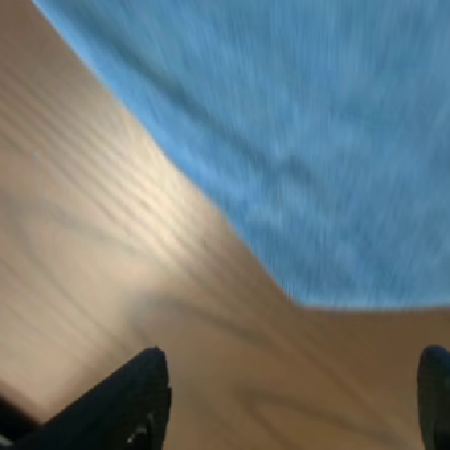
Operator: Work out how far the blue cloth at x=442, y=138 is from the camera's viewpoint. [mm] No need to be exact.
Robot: Roughly 197 mm.
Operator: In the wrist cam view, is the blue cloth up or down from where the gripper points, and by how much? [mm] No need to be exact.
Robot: 24 mm up.
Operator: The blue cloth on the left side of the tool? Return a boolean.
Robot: False
